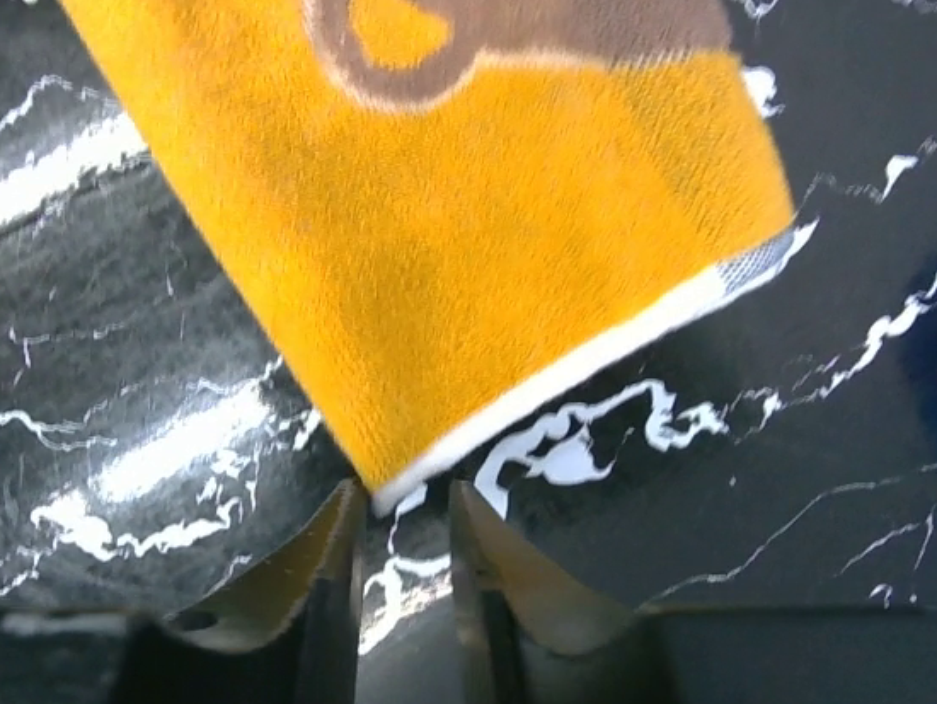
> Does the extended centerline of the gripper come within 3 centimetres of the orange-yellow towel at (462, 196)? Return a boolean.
False
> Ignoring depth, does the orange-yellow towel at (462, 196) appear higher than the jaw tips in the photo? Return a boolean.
True
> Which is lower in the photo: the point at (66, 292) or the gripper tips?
The gripper tips
